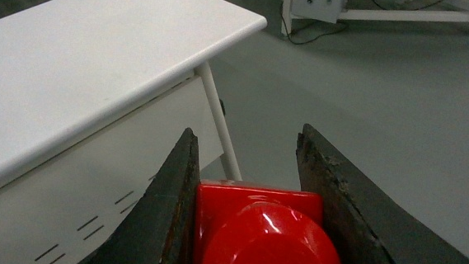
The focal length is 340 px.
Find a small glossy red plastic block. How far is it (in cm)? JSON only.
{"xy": [262, 234], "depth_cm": 6.6}
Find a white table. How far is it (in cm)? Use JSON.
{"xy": [65, 57], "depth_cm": 65.0}
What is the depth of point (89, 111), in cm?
52.3
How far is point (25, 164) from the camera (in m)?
0.48
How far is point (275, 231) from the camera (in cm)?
6.6
